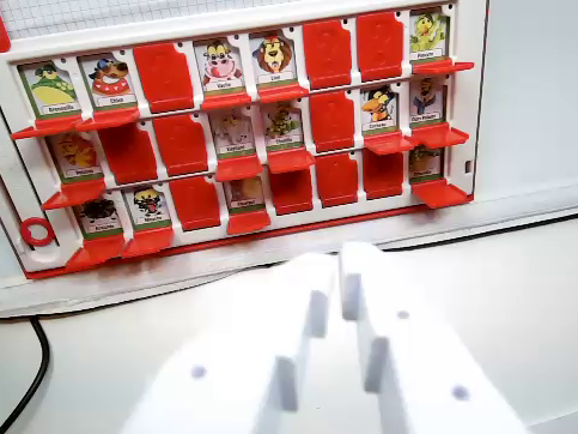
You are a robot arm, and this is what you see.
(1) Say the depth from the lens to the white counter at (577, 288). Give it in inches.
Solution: About 11.8 inches
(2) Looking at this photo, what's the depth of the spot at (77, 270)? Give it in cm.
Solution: About 26.5 centimeters
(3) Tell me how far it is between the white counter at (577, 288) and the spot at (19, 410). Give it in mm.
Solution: About 387 millimeters
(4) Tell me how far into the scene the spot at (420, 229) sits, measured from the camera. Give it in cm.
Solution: About 30.2 centimeters
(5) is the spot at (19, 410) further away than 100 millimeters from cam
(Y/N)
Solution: Y
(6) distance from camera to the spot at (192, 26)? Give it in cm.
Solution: About 22.9 centimeters
